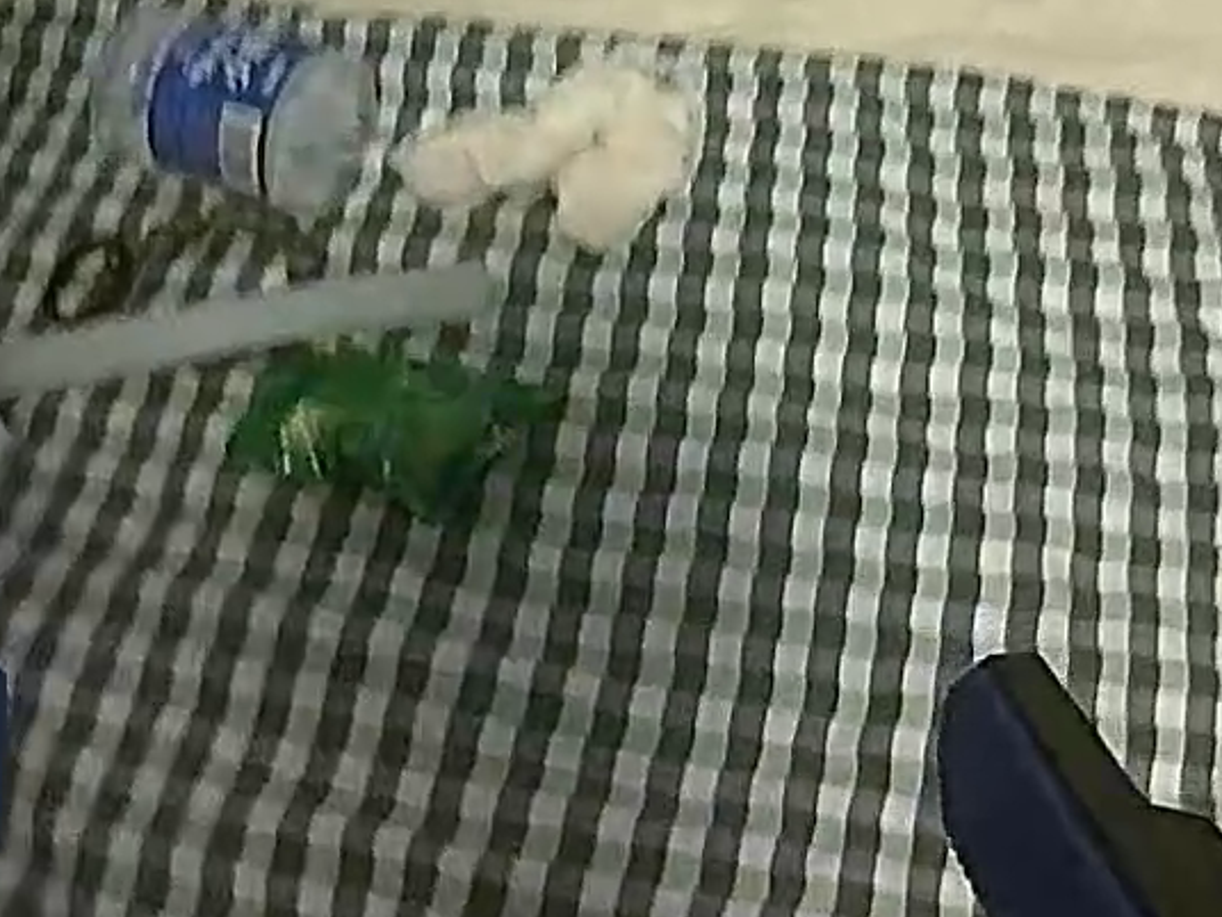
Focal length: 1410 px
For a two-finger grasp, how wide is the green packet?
Around 0.044 metres across.
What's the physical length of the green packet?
0.080 metres or so.
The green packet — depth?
It's roughly 0.418 metres from the lens.
